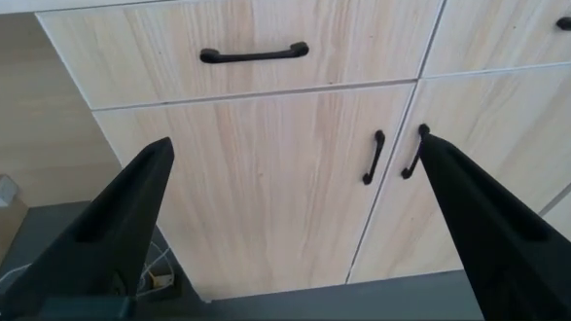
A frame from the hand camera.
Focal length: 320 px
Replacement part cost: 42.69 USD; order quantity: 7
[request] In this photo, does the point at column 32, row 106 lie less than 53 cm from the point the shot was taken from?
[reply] nope
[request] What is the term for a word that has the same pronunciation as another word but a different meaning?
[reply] A homophone
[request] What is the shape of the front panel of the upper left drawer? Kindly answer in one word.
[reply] Rectangular
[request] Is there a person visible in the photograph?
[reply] No, there is no person visible in the photograph.
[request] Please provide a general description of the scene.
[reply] The image shows a light wood-grain cabinet with drawers above doors, all fitted with dark handles. Two black gripper fingers extend into view from the left and right sides. The floor is dark grey, and some thin cables lie on it at the lower left.
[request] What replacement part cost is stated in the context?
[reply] 42.69 USD
